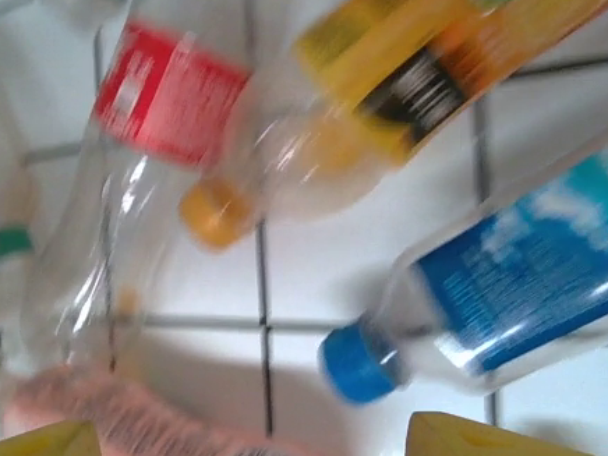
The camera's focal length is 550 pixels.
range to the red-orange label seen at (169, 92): 9 inches.
